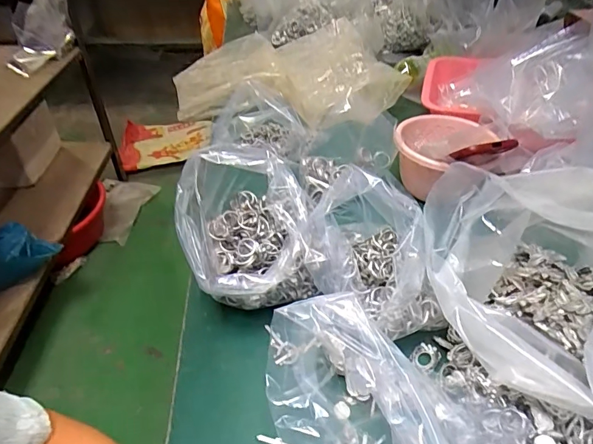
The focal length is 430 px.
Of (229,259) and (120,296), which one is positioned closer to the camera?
(229,259)

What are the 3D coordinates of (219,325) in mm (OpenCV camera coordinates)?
(-83, 112, 467)

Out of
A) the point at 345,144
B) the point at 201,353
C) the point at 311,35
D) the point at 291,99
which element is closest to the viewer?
the point at 201,353

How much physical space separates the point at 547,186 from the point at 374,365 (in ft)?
0.691

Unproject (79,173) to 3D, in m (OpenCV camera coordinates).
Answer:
(-0.755, -0.170, 1.512)

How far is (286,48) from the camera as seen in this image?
92.8 centimetres

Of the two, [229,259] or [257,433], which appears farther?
[229,259]

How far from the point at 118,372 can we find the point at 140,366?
0.057 m

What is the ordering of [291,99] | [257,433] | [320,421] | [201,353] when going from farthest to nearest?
[291,99]
[201,353]
[257,433]
[320,421]

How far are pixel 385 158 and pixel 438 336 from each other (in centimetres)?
27.8

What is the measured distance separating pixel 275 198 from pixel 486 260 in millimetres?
213

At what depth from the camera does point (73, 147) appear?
5.113ft

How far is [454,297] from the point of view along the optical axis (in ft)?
1.233

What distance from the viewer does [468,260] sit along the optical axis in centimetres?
40.5

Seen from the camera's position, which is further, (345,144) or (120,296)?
(120,296)

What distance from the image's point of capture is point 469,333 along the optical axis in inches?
13.84

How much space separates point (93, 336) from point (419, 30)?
1209mm

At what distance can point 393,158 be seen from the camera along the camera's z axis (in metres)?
0.621

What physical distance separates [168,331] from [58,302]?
0.366 m

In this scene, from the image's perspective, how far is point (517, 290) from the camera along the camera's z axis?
18.25 inches

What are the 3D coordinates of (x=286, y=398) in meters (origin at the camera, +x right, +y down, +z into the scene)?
(-0.008, 0.142, 0.346)

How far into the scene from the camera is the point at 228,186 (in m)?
0.471

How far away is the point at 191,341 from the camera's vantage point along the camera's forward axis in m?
0.445
